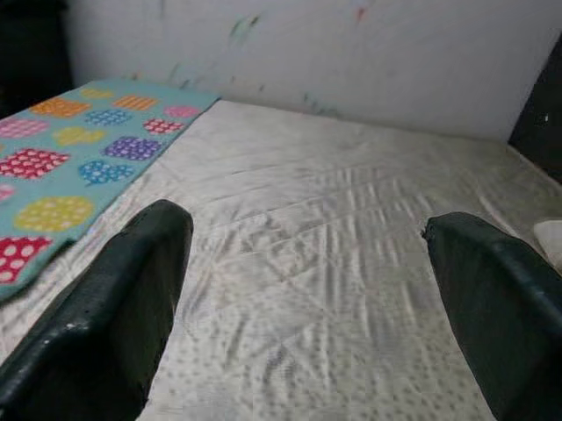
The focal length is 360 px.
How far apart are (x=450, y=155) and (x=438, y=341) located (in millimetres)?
890

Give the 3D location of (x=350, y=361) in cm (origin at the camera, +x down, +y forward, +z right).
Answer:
(21.4, 50.2, 9.8)

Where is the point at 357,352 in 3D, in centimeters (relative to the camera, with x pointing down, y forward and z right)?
(20.7, 51.6, 11.1)

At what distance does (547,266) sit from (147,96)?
4.767ft

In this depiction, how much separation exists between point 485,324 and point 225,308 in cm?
51.2

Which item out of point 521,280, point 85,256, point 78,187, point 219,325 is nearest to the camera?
point 521,280

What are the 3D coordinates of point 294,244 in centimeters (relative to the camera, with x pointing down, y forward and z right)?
(7.1, 71.6, 2.7)

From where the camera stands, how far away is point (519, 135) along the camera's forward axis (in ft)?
4.550

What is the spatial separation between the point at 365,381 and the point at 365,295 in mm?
165

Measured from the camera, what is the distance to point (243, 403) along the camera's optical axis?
43.3 centimetres

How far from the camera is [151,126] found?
3.689 feet

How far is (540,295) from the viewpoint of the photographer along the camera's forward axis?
0.063 meters

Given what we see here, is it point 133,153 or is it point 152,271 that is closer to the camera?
point 152,271

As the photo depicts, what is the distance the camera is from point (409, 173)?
1.095 metres

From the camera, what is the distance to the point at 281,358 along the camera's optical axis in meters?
0.492

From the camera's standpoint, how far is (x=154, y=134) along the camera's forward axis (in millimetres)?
1077

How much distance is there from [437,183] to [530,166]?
48.2 cm

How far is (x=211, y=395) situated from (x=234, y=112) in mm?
1101

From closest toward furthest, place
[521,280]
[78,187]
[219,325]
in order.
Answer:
[521,280]
[219,325]
[78,187]

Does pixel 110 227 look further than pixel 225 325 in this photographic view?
Yes

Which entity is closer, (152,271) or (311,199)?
(152,271)

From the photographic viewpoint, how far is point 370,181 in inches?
39.46

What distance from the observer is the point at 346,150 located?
1.183 metres
